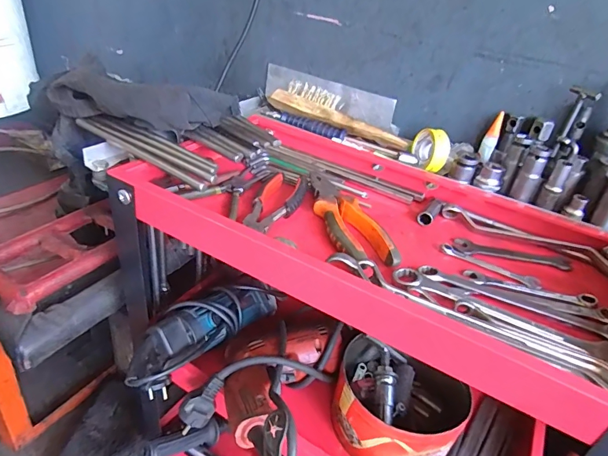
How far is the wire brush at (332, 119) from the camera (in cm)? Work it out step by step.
Edges: (270, 95), (410, 144)
True size parallel to the image plane ≈ 21.2 cm
Apparent size = sqrt((410 - 270)^2 + (144 - 95)^2) = 148 px
Focal length ≈ 420 px
Depth = focal length * true size / apparent size = 420 * 21.2 / 148 = 60.2 cm
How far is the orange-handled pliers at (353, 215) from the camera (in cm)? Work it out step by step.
Edges: (309, 175), (395, 266)
True size parallel to the image plane ≈ 13.7 cm
Apparent size = sqrt((395 - 309)^2 + (266 - 175)^2) = 125 px
Depth = focal length * true size / apparent size = 420 * 13.7 / 125 = 46.0 cm
